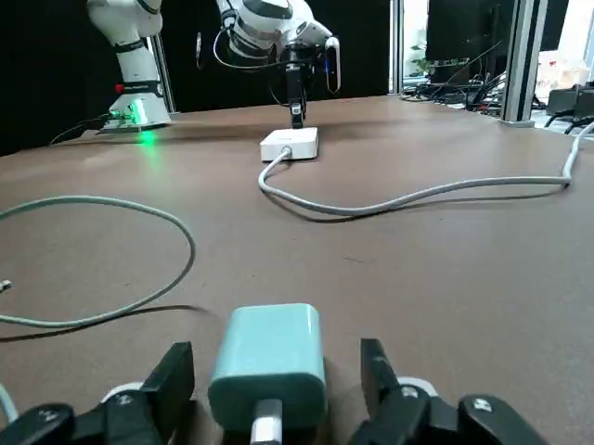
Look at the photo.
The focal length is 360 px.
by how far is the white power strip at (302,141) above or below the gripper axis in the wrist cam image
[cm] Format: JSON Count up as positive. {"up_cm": 13.4}
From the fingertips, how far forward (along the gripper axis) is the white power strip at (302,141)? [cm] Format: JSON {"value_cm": 41.3}
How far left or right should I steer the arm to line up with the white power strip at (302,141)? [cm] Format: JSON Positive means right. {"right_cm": 1.3}
